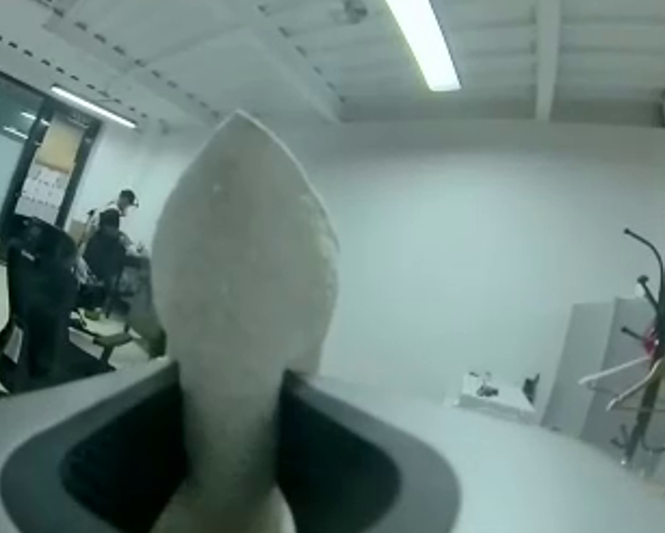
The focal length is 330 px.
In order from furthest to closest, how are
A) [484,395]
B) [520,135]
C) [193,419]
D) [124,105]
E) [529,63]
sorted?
[124,105] → [520,135] → [529,63] → [484,395] → [193,419]

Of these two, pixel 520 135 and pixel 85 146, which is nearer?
pixel 520 135

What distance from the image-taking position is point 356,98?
9.093 ft

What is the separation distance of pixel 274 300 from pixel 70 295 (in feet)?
4.812

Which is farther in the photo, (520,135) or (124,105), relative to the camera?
(124,105)

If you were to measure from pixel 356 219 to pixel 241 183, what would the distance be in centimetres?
265.1

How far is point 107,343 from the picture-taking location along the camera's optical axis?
1.388 metres

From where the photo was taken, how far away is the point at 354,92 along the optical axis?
2675 mm

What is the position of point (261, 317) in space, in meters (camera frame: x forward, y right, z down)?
(0.087, -0.019, 0.014)

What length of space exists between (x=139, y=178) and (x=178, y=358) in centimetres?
475.8

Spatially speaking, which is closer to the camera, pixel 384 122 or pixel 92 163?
pixel 384 122

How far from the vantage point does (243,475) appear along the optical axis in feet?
0.315

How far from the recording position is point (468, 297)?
2.267 meters

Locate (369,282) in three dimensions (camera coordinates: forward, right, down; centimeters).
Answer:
(259.0, 28.0, 12.5)

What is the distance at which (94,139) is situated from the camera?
11.850ft

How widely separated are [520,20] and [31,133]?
530.4 cm

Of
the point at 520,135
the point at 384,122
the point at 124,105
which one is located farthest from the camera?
the point at 124,105

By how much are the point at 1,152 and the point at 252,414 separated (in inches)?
200.09

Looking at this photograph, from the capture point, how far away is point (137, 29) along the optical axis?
1990 millimetres

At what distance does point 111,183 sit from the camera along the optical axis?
3.786 m

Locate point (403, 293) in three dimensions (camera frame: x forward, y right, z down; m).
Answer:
(2.465, 0.514, 0.198)

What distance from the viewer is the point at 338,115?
2.904 meters

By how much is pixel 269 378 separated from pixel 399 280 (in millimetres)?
2450
